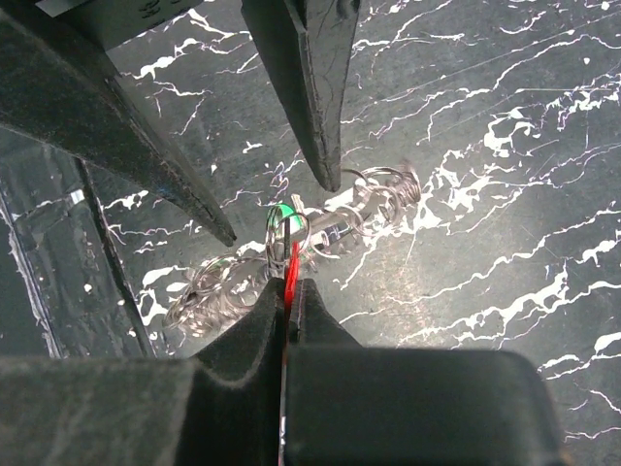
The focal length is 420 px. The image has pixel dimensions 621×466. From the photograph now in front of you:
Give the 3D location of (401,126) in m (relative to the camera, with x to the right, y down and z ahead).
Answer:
(0.073, -0.085, 0.338)

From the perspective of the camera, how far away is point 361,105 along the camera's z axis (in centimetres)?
34.0

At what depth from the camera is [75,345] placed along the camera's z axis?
1.100 ft

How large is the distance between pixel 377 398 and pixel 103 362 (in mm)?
23

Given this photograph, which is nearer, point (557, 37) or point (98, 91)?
point (98, 91)

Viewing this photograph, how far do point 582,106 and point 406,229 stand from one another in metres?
0.18

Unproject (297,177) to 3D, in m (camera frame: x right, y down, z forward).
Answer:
(-0.010, -0.045, 0.338)

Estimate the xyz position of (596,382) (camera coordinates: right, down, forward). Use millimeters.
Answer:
(225, 117, 325)

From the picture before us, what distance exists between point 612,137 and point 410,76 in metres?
0.17

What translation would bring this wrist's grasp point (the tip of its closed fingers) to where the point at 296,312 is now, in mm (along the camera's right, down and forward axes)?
(3, 2, -39)

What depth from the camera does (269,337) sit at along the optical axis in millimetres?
92

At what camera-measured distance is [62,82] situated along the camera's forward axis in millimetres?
78

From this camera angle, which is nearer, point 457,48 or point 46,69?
point 46,69

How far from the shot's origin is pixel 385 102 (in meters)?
0.34

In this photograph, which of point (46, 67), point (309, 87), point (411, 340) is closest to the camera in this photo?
point (46, 67)

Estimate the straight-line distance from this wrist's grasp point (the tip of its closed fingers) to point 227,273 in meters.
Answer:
0.19

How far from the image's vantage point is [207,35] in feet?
1.13

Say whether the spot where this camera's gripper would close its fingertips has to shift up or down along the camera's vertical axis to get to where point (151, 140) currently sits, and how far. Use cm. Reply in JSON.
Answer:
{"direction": "up", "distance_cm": 4.3}

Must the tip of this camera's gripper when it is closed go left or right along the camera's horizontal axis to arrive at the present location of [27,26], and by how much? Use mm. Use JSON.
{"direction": "left", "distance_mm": 37}

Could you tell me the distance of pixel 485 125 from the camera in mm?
337

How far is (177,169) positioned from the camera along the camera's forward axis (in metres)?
0.12

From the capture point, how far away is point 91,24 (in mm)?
108

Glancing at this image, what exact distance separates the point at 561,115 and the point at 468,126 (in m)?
0.08

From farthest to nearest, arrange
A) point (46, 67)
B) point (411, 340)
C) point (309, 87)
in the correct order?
1. point (411, 340)
2. point (309, 87)
3. point (46, 67)

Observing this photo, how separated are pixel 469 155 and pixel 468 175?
0.052ft

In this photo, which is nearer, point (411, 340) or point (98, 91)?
point (98, 91)

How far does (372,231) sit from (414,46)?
6.11 inches
